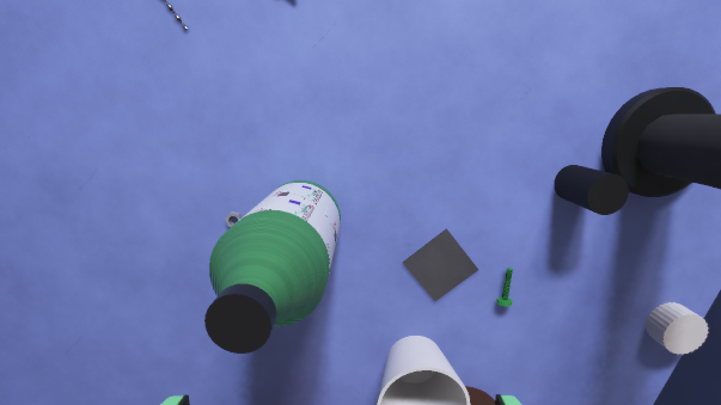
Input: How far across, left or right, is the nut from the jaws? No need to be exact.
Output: For the nut: 5 inches to the left.
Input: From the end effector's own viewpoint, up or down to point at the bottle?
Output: I'd say up.
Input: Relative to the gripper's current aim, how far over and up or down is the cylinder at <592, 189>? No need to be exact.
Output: Adjust 7 inches to the right and 2 inches up.
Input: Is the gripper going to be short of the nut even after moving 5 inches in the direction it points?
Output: yes
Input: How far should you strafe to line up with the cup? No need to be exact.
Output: Estimate: 2 inches to the right.
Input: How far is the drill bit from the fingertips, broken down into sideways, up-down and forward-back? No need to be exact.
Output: Should be 6 inches to the left, 7 inches up and 10 inches forward.
